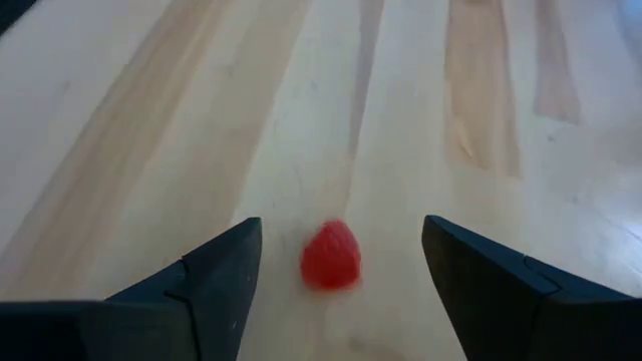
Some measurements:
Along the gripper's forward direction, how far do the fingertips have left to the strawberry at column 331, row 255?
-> 0.011m
